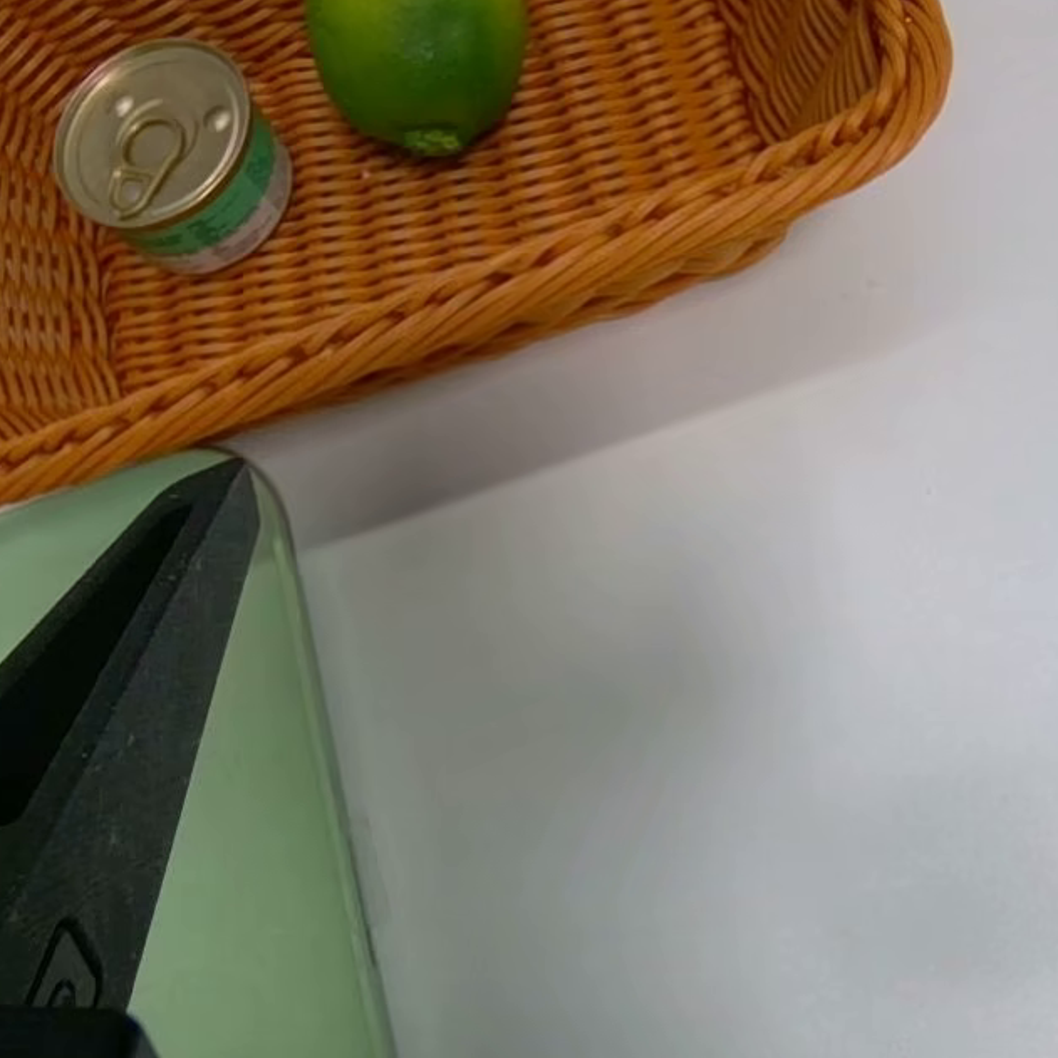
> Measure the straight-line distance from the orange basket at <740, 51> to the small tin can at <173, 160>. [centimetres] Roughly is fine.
approx. 18 cm
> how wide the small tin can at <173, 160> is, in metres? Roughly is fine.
approx. 0.06 m
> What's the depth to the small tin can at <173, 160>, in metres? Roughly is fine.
approx. 0.33 m
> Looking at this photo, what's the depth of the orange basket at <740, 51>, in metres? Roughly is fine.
approx. 0.34 m
